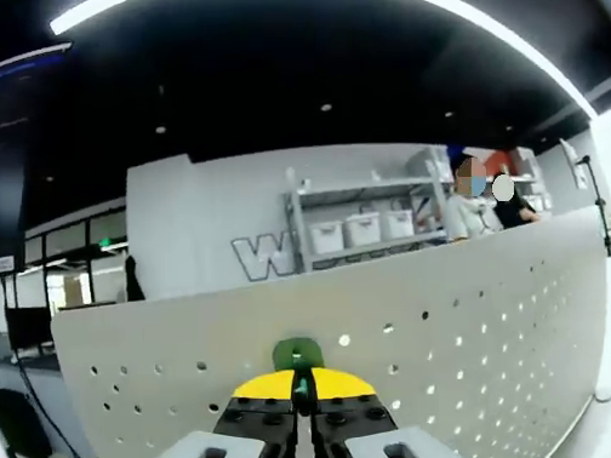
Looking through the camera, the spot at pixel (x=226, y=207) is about 2.62m away.
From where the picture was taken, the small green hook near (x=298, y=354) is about 0.11m away.
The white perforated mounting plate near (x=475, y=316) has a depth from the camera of 0.14m.
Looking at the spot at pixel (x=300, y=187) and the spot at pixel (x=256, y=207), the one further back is the spot at pixel (x=256, y=207).
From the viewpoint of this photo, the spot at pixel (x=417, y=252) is 0.14m away.
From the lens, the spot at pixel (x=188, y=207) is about 2.46m away.
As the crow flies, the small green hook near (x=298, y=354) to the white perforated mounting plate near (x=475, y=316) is 0.12m.
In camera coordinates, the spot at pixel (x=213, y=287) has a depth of 2.41m.
